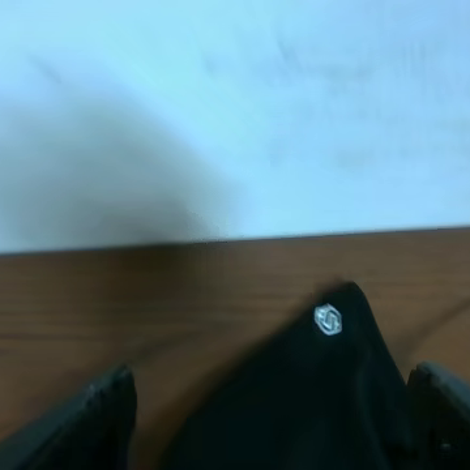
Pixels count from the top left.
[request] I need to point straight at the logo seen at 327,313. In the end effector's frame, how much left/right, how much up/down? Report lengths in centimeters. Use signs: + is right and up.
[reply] (4, -10)
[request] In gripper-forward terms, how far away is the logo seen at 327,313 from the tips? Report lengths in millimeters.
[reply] 165
